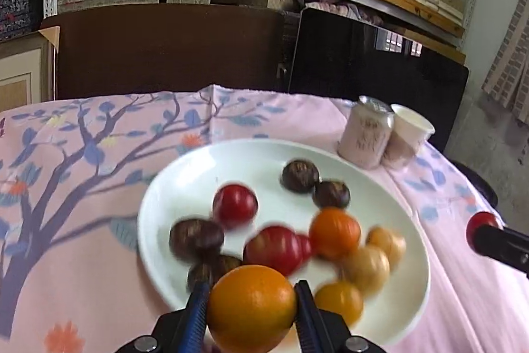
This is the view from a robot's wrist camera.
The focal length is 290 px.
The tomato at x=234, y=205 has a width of 3.9 centimetres.
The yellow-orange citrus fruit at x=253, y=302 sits 10.3 centimetres from the camera.
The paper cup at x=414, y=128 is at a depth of 35.1 centimetres.
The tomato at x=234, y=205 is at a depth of 24.1 centimetres.
